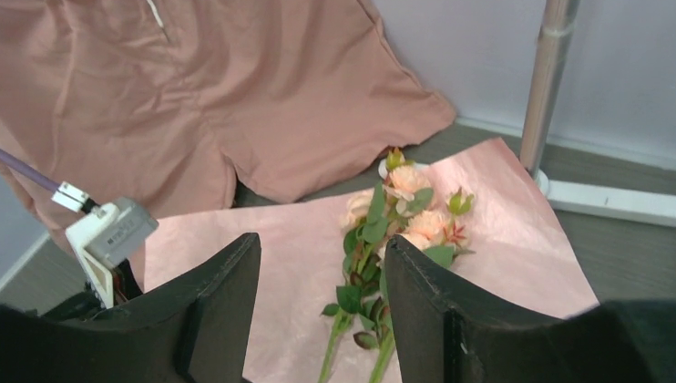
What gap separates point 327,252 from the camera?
1.715 feet

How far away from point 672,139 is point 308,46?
0.475m

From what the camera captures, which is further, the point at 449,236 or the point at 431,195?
the point at 431,195

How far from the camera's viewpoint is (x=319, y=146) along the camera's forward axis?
608 mm

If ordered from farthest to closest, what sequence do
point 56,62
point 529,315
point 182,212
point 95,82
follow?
point 182,212
point 95,82
point 56,62
point 529,315

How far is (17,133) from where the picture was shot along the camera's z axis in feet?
1.386

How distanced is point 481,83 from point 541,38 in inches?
10.12

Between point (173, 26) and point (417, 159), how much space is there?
363 millimetres

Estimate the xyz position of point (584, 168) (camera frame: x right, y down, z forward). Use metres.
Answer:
(0.319, -0.030, 0.515)

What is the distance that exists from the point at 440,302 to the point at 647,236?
492 mm

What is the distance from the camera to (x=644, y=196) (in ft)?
1.487

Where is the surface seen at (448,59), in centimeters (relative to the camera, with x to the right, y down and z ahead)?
(15.4, -18.4, 55.4)

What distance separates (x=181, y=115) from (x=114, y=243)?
0.330 metres

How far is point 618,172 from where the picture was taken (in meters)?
0.501

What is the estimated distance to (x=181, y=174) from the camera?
1.888 ft

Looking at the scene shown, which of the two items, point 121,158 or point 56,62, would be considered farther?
point 121,158

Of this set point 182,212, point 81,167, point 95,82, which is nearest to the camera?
point 95,82

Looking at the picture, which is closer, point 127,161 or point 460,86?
point 127,161

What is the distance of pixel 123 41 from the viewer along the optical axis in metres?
0.440

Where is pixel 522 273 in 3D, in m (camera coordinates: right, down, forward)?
(0.211, 0.094, 0.454)

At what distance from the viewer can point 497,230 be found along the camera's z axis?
486 millimetres

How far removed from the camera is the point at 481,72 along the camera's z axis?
0.546 metres

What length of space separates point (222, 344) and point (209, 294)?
0.018 meters
